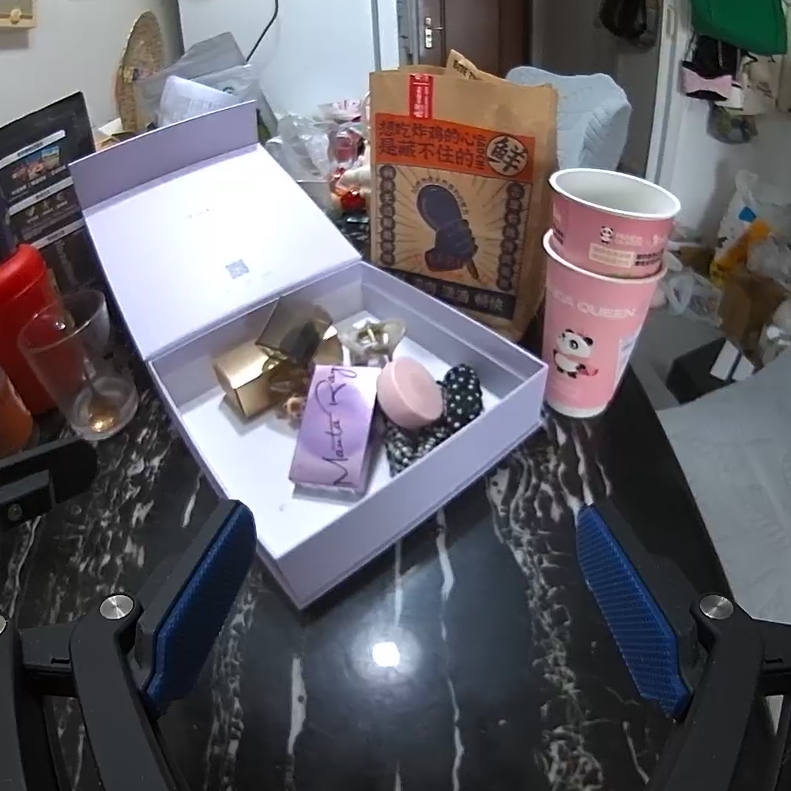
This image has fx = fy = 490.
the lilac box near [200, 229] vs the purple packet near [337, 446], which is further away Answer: lilac box
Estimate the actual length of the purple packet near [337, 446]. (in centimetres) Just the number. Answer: 9.1
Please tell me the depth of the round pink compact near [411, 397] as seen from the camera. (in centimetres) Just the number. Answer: 31.9
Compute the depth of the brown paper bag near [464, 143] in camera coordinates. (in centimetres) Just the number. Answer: 35.1
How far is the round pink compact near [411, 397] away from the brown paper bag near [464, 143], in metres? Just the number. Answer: 0.202
